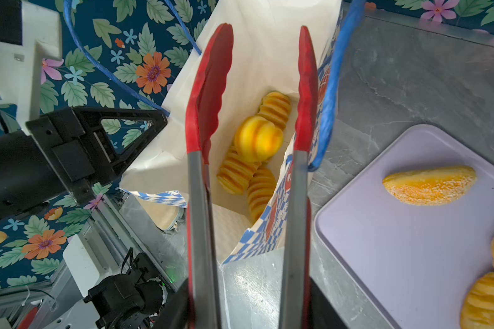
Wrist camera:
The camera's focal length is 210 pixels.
Operator: Would the crumb-coated bun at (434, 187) survive a crop that discards the left half of the image?
Robot: yes
Operator: Imagine wiping the image blank with a sideways stroke beginning at the left border. Does the crumb-coated bun vanish ahead of the centre point?
Robot: no
